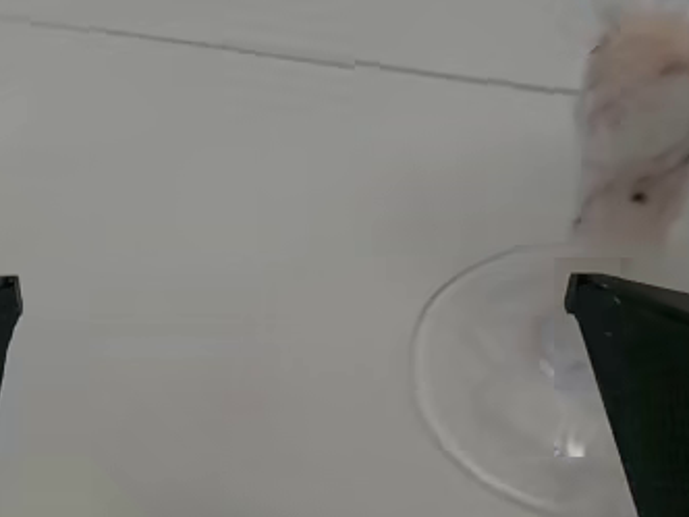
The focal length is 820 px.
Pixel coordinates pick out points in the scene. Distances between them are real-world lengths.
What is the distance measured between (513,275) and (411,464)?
6.1 centimetres

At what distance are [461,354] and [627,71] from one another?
0.086 m

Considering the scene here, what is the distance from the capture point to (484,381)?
0.626 feet

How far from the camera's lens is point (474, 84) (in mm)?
271

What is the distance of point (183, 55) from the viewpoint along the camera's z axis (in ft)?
0.949

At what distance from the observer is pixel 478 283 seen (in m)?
0.211

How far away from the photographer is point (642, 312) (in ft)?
0.305

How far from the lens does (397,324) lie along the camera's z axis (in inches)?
7.92

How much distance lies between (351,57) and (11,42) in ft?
0.435

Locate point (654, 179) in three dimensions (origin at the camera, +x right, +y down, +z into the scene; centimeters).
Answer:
(5.0, -1.3, 14.1)

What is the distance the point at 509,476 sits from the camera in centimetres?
17.2

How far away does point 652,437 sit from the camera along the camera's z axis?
91 millimetres

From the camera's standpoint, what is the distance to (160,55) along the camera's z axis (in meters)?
0.290

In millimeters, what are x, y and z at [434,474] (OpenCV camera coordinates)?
(18, 44, 172)

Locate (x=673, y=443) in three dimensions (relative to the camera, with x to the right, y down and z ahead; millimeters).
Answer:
(32, 18, 87)
